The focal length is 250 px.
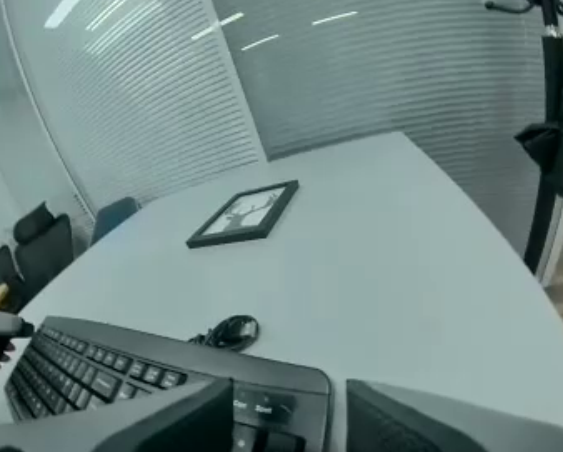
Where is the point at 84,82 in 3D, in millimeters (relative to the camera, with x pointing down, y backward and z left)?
(-647, -861, 853)

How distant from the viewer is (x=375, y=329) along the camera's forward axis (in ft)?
0.527

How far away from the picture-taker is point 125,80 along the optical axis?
32.66 inches

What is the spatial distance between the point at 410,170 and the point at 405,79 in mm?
433

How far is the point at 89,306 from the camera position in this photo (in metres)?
0.345

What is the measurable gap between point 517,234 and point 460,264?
0.915 metres

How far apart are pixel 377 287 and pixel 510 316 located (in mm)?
103

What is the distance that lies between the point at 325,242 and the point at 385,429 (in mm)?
228

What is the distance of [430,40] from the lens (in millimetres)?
564

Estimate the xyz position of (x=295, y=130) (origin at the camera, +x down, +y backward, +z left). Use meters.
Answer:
(-0.313, -0.802, -0.046)

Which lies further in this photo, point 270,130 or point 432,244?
point 270,130

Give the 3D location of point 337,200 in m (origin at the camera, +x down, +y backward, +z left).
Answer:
(-0.039, -0.380, -0.086)

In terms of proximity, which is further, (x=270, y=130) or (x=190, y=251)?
(x=270, y=130)

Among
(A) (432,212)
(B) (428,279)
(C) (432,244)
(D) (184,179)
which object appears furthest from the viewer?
(D) (184,179)

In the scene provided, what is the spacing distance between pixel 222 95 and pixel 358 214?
0.706 m

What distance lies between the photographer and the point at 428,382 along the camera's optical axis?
11.4cm

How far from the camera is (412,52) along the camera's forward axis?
1.956ft

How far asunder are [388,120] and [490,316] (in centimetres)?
71.7

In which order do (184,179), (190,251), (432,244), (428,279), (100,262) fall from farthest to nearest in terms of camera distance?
(184,179) → (100,262) → (190,251) → (432,244) → (428,279)

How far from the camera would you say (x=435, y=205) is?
278mm

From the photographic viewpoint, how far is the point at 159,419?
0.060 m

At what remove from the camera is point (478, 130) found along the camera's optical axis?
2.081 ft

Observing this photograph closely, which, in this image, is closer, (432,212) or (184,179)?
(432,212)
